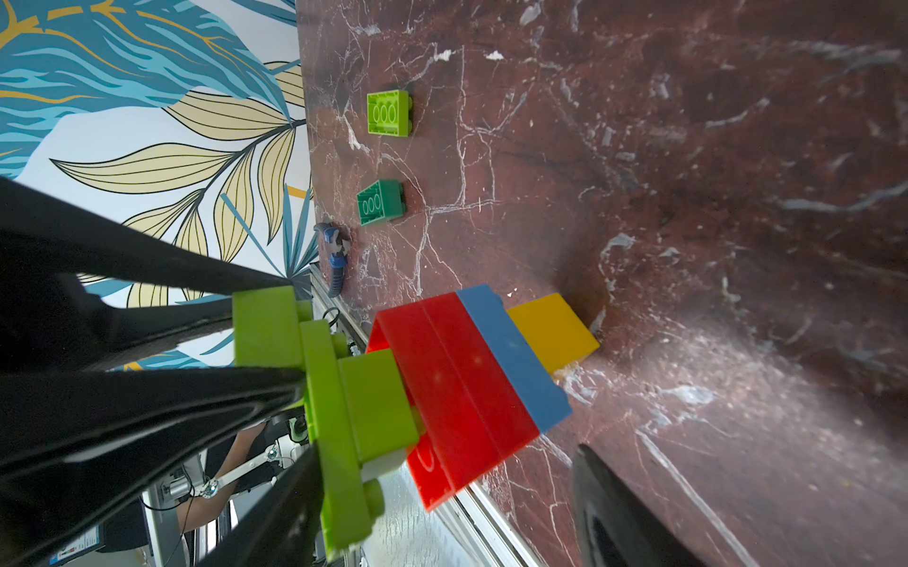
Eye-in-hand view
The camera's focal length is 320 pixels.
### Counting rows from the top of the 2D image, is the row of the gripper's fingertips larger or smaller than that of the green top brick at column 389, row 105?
larger

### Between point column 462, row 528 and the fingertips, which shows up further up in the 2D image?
the fingertips

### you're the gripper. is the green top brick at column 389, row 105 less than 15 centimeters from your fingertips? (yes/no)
no

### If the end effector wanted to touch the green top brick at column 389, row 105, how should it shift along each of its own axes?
left by 5.1 centimeters / up by 9.0 centimeters / forward by 24.2 centimeters

